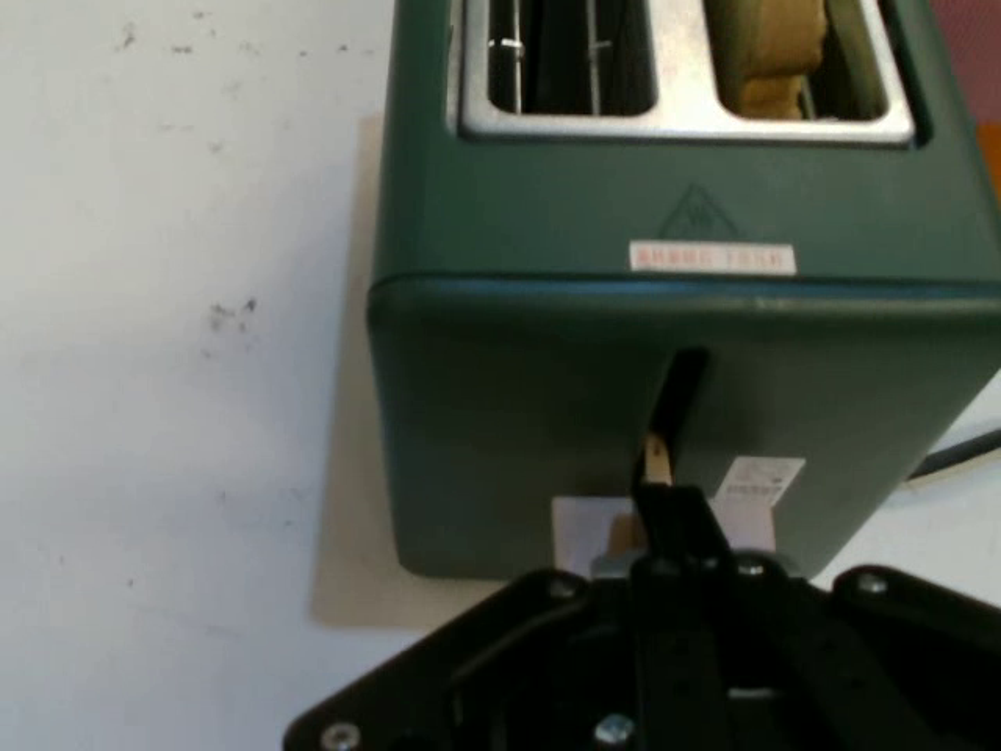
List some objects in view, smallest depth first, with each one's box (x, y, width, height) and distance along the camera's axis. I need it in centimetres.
- dark green toaster: [368, 0, 633, 579]; 18.3 cm
- black power cord: [909, 429, 92, 51]; 34.2 cm

